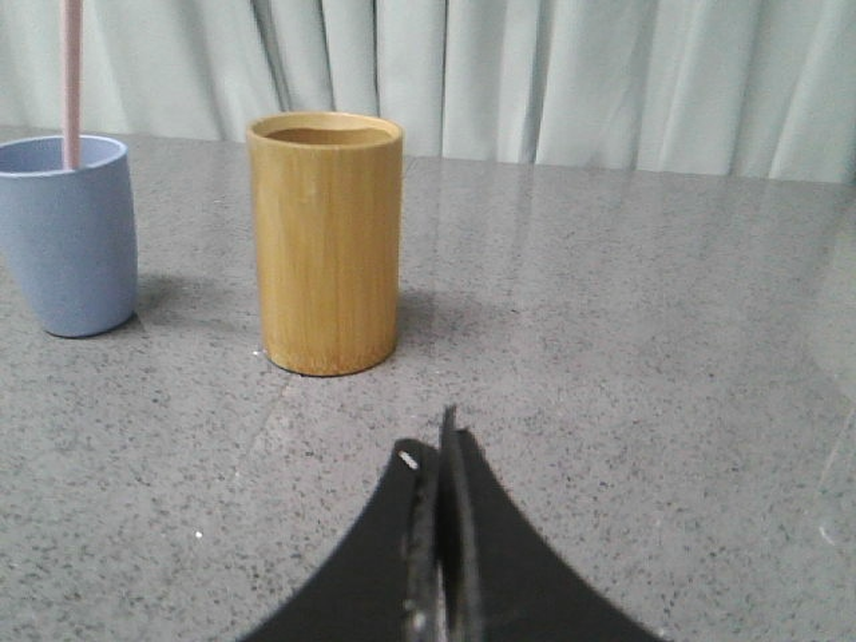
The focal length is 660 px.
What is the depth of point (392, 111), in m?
0.75
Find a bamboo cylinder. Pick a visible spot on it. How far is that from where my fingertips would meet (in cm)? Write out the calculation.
Where the fingertips would meet: at (440, 486), depth ≈ 11.7 cm
Bamboo cylinder: at (325, 167), depth ≈ 31.3 cm
Ahead = object depth - fingertip depth = 31.3 - 11.7 = 19.6 cm
Right of the fingertips ≈ -5.0 cm
Down from the fingertips ≈ -9.7 cm
Distance = √(ahead² + right² + down²) = √(19.6² + (-5.0)² + (-9.7)²) = 22.4 cm
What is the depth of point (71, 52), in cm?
31.2
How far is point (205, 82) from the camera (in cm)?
76.5
